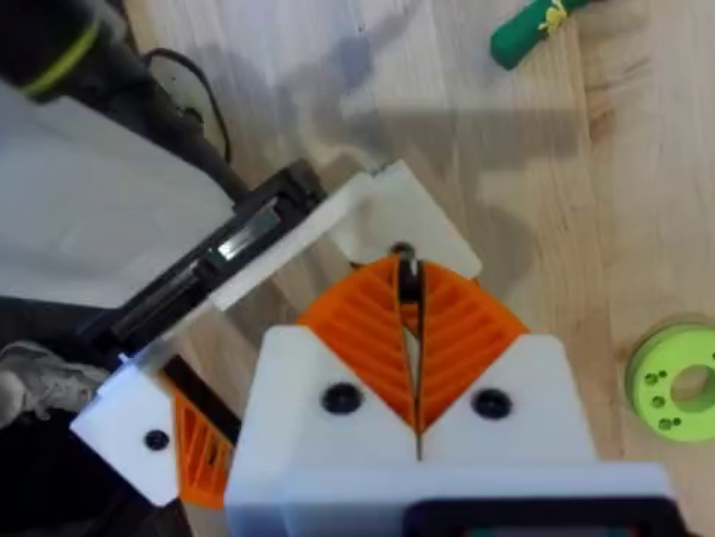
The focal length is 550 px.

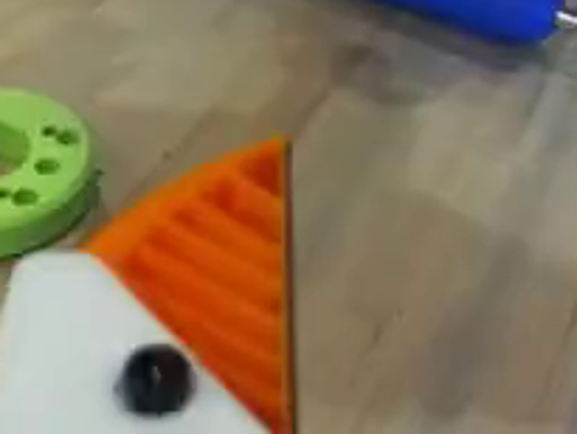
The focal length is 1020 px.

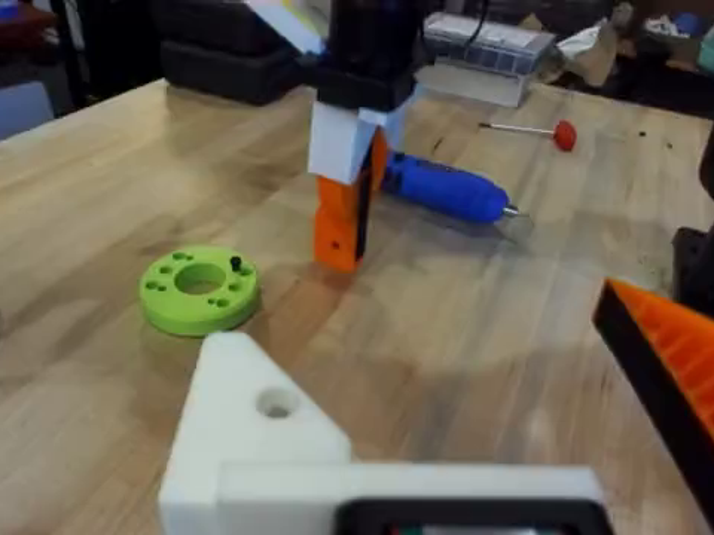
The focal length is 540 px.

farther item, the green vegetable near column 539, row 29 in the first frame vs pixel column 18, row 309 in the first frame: pixel column 18, row 309 in the first frame
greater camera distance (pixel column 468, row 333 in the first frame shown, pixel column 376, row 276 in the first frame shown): pixel column 376, row 276 in the first frame shown
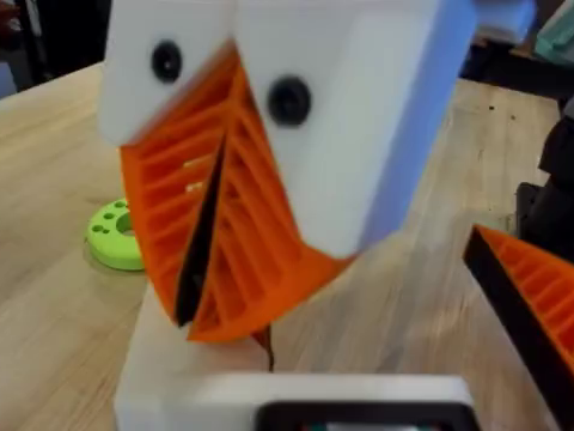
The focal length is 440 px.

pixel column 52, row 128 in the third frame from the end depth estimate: 418 mm
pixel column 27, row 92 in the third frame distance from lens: 1397 mm
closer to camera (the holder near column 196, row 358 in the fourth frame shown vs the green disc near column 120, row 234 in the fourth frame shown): the holder
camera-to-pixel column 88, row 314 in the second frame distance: 144 mm
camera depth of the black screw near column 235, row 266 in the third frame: 416 mm
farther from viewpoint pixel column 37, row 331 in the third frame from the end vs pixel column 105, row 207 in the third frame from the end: pixel column 105, row 207 in the third frame from the end
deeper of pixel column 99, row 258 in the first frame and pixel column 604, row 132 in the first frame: pixel column 604, row 132 in the first frame
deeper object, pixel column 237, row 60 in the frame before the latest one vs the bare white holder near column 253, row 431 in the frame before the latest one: pixel column 237, row 60 in the frame before the latest one
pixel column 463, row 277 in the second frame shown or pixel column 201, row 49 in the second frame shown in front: pixel column 463, row 277 in the second frame shown
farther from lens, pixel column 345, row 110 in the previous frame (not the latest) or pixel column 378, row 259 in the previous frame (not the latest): pixel column 378, row 259 in the previous frame (not the latest)
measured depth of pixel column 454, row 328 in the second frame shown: 384 mm
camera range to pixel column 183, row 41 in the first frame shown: 369 mm
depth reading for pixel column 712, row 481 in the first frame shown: 413 mm
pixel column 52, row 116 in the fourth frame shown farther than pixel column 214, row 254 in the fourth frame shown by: 451 mm
